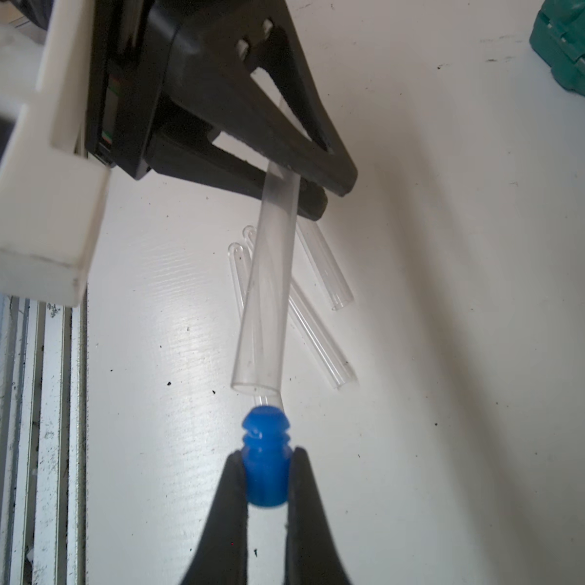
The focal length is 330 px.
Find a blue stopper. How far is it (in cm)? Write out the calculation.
Position in the image: (262, 435)
Endpoints: (242, 456), (291, 456)
Size in pixels = 291 − 242 = 49 px
Actual size ≈ 1.3 cm
Depth = focal length × actual size / size in pixels = 330 × 1.3 / 49 = 8.8 cm
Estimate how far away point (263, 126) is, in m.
0.11
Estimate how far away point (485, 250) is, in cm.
24.9
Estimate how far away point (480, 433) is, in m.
0.21
